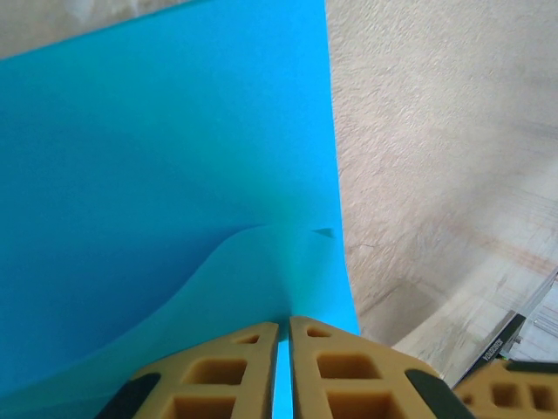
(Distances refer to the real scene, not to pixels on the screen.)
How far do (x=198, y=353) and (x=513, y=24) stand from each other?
0.141 m

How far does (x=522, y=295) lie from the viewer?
16.07 inches

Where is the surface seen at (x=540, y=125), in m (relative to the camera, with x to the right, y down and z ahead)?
(0.140, -0.043, 0.178)

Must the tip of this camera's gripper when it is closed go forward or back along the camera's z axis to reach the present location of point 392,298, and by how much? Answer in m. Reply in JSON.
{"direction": "forward", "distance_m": 0.047}

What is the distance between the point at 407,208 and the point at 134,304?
9.1 cm

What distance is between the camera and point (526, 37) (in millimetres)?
124

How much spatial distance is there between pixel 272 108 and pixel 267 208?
0.070 ft

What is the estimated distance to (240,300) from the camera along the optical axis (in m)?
0.079

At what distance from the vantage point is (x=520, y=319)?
44.1 cm

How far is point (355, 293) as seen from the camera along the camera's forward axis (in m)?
0.117

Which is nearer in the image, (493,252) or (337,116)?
(337,116)

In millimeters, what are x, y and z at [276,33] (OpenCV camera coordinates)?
(0, -30, 59)

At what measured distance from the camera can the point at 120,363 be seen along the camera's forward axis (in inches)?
2.53

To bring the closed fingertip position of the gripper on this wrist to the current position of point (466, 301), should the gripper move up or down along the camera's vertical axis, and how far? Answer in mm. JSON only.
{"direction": "down", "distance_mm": 29}

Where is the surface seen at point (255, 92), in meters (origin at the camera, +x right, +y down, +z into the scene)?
(-0.004, -0.021, 0.061)

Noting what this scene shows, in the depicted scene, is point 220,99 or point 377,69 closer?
point 220,99

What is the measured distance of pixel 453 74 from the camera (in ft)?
0.333

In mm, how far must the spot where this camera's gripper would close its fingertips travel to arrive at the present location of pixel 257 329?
14

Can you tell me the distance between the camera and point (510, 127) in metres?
0.152

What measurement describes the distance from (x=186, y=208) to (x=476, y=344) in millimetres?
367

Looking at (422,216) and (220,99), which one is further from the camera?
(422,216)

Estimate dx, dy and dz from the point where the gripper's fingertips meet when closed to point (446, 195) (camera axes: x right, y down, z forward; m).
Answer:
(0.067, -0.039, 0.041)

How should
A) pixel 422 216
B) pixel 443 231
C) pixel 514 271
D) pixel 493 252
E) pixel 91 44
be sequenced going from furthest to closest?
pixel 514 271 > pixel 493 252 > pixel 443 231 > pixel 422 216 > pixel 91 44

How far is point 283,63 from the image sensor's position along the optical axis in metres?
0.062

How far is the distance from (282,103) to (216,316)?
4.8 centimetres

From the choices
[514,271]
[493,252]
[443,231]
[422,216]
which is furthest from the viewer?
[514,271]
